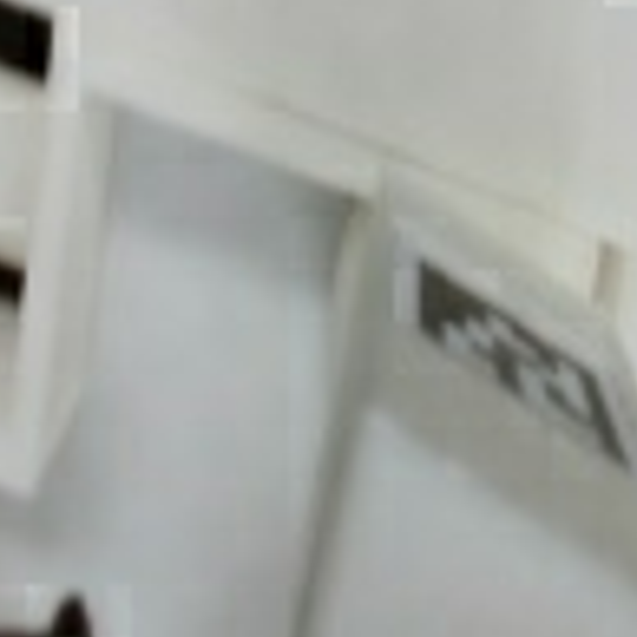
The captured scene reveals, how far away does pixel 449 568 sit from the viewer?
72 millimetres

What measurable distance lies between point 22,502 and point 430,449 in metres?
0.12

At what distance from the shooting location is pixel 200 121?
136 mm

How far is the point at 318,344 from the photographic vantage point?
168 millimetres

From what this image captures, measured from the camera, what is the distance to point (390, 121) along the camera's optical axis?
0.13m

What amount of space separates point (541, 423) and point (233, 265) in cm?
8.6

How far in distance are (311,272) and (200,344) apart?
0.02 metres

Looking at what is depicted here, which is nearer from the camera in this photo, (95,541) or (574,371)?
(574,371)

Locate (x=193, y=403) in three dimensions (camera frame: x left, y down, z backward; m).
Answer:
(0.020, 0.007, -0.170)

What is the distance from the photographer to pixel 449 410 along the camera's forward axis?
79 mm

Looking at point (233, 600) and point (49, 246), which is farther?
point (233, 600)

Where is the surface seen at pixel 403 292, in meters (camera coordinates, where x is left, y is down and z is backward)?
(-0.008, -0.001, -0.096)

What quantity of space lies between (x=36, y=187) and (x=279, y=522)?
1.92 inches

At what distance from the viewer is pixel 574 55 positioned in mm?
131

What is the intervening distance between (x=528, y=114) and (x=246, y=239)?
5.2 cm

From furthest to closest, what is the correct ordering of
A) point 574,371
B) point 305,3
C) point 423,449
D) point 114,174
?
point 114,174, point 305,3, point 574,371, point 423,449

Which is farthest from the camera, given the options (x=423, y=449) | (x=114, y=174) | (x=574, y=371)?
(x=114, y=174)

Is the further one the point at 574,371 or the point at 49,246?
the point at 49,246

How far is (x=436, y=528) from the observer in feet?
0.23

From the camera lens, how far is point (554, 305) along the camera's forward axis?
0.12m

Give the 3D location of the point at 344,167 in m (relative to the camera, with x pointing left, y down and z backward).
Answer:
(-0.003, -0.011, -0.135)

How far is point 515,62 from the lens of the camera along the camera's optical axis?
0.13m

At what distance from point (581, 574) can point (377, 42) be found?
68 mm
